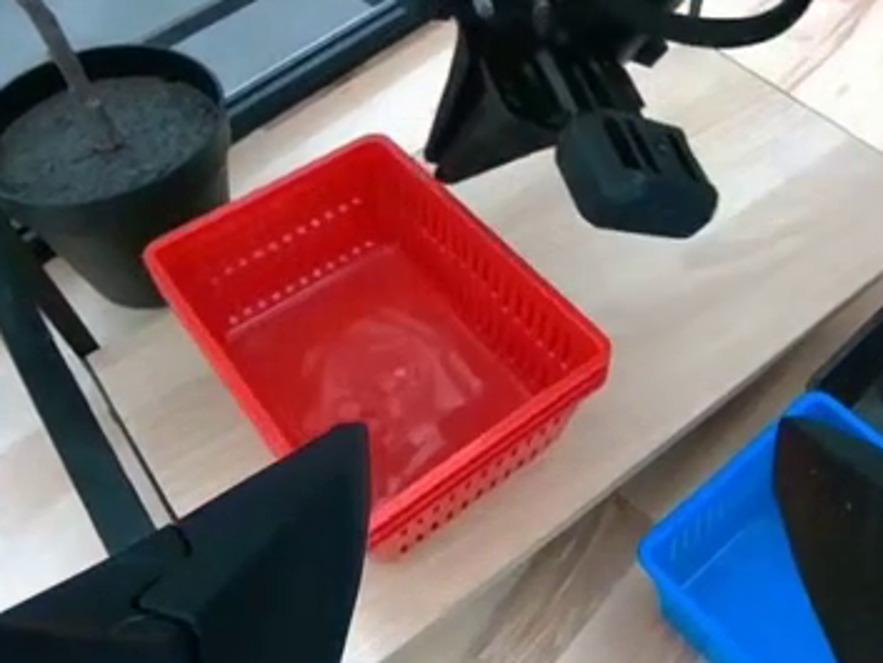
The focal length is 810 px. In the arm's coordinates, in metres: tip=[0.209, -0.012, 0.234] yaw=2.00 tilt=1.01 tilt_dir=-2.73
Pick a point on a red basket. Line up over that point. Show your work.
Red basket: pixel (378, 334)
Going straight down, the gripper lands: below the image
Offset right in the image ≈ -0.056 m
Offset up in the image ≈ 0.161 m
Image right, in the arm's axes = (cos(yaw), sin(yaw)) = (cos(2.00), sin(2.00)) = (-0.416, 0.909)
Image up, in the arm's axes = (-sin(yaw), cos(yaw)) = (-0.909, -0.416)
Move = offset right × image right + offset up × image up = -0.056 × (-0.416, 0.909) + 0.161 × (-0.909, -0.416) = (-0.123, -0.118) m
Goal = tip + move = (0.209, -0.012) + (-0.123, -0.118) = (0.086, -0.130) m
Length of the move = √((-0.123)² + (-0.118)²) = 0.170 m
Lined up before the move (within 0.02 m)? 0.170 ≥ 0.02, so no
